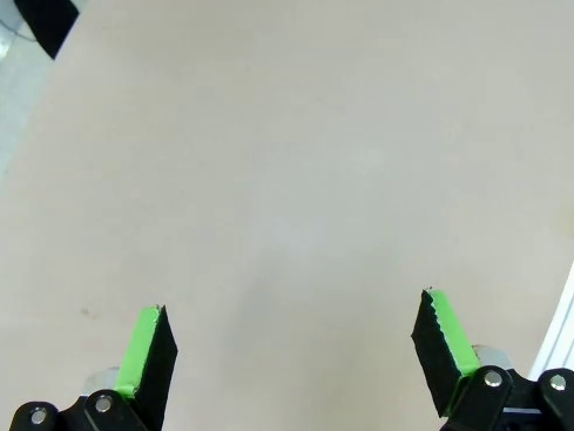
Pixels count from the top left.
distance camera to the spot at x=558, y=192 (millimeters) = 364
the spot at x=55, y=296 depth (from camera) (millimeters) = 404
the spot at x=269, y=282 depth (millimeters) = 383
